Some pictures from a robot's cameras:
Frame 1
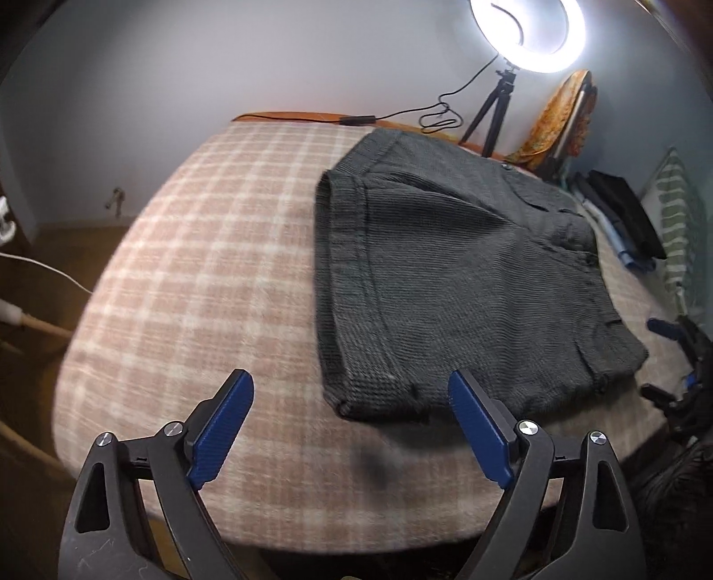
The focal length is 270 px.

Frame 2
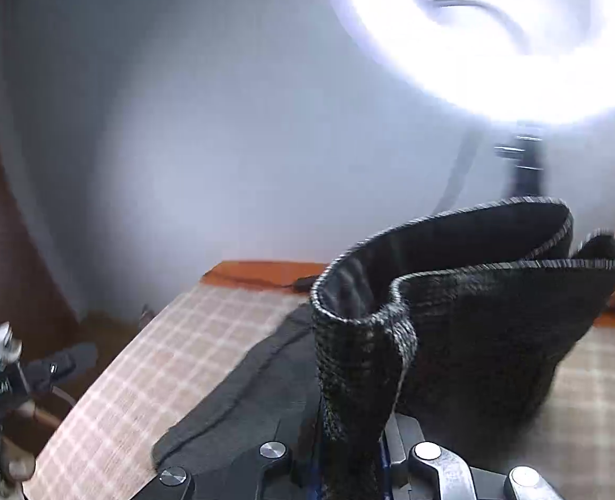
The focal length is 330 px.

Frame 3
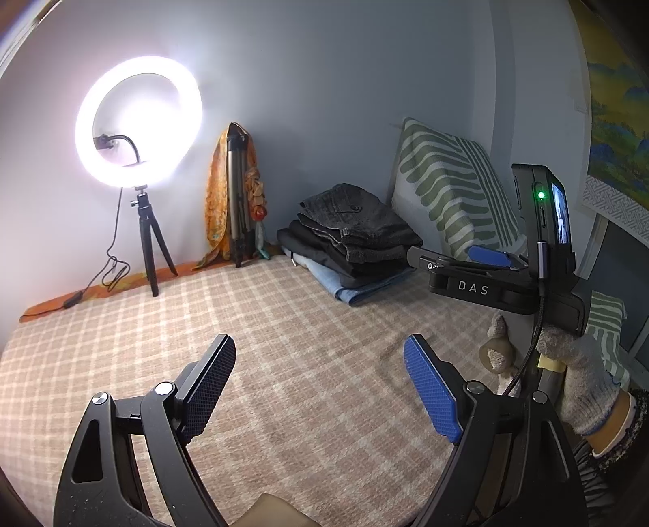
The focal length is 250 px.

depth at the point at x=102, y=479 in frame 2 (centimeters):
25.7
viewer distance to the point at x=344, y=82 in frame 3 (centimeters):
49.3
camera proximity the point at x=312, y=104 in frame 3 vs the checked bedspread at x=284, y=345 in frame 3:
checked bedspread at x=284, y=345 in frame 3
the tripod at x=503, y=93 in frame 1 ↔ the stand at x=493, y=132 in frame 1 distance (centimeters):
7.9
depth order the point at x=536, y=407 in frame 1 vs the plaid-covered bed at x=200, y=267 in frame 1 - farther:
plaid-covered bed at x=200, y=267 in frame 1
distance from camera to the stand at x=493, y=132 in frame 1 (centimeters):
37.4
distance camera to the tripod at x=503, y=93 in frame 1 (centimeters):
32.2
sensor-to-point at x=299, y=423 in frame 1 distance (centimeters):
14.2
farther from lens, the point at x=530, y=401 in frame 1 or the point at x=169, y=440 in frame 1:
point at x=530, y=401 in frame 1
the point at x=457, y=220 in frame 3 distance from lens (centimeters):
59.2
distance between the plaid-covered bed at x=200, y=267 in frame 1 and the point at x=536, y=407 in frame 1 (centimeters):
26.6
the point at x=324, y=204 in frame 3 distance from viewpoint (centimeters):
51.2
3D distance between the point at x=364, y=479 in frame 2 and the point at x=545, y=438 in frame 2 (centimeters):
21.5
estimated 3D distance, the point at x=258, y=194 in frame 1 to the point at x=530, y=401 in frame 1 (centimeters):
29.9
